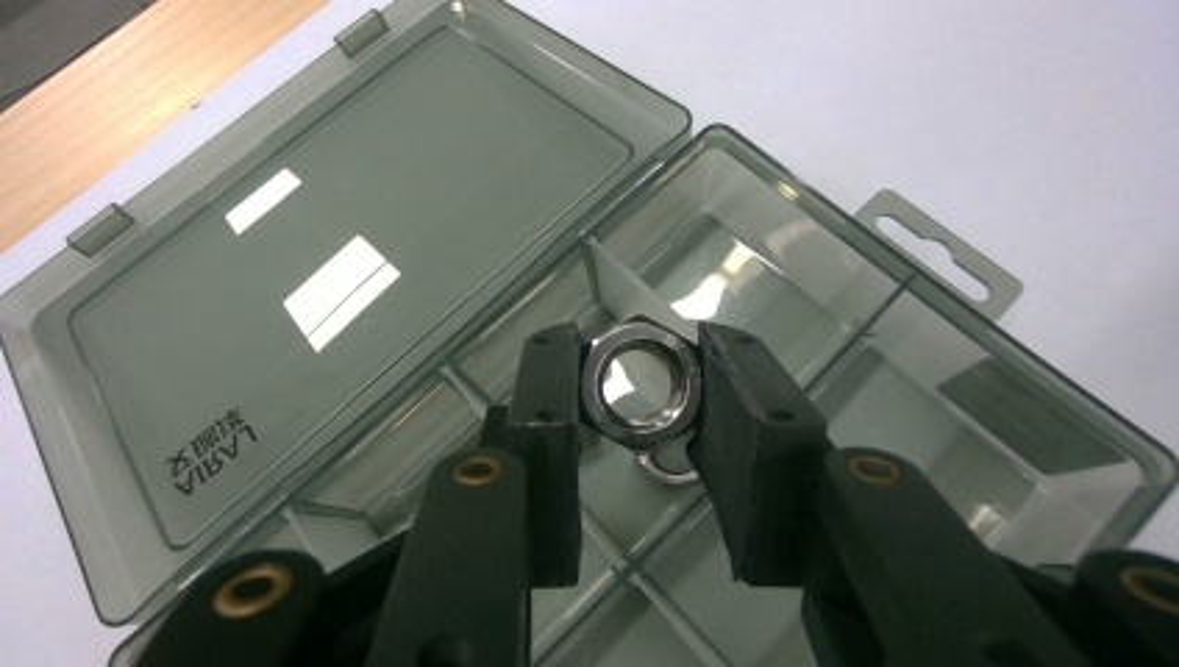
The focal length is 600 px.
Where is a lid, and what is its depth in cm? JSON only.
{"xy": [251, 298], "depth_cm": 20.0}
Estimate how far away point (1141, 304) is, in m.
0.173
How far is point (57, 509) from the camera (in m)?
0.185
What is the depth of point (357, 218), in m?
0.207
